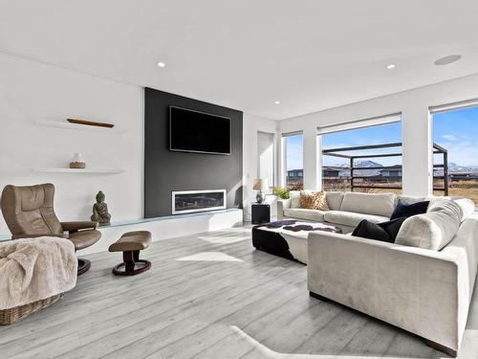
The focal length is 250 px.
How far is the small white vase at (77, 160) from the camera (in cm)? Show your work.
Edges: (69, 163), (85, 163)
True span ≈ 23.7 cm
Apparent span = 85 - 69 = 16 px
Distance = focal length × true span / apparent span = 250 × 23.7 / 16 = 370.3 cm
